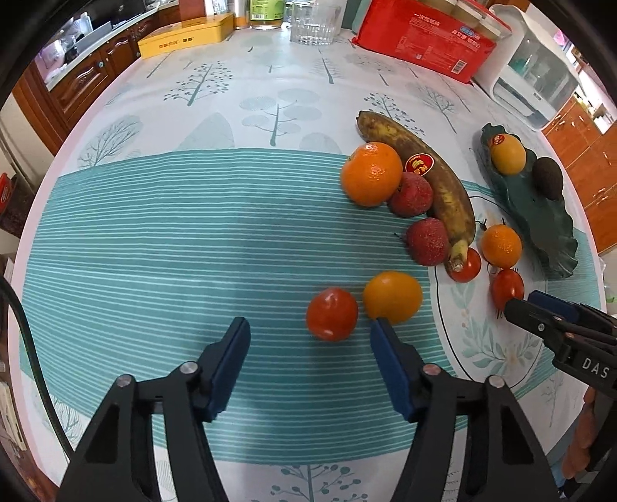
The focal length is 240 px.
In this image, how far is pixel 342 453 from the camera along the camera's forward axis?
0.113m

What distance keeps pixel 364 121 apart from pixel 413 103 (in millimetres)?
139

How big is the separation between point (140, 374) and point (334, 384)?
0.414ft

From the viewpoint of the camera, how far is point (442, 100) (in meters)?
0.264

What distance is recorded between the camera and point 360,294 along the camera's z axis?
14.9 centimetres

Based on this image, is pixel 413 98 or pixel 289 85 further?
pixel 413 98

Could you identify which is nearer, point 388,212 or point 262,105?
point 388,212

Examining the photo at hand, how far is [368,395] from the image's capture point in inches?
5.04

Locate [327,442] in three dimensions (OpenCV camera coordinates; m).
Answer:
(0.012, 0.112, 0.115)

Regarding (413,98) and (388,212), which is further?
(413,98)

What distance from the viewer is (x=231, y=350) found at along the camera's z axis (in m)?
0.088

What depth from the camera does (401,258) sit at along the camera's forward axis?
0.527 feet

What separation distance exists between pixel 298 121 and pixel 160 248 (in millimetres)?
163

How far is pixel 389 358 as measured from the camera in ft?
0.284

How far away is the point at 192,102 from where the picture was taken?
0.196 metres

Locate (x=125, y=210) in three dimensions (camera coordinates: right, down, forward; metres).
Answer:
(-0.147, -0.041, 0.148)

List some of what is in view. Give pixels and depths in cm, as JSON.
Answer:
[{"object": "tree-print cloth", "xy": [216, 128], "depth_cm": 18.4}, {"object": "yellow-orange fruit", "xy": [393, 296], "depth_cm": 12.3}, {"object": "tomato", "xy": [331, 314], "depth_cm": 12.1}]

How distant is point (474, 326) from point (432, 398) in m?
0.131
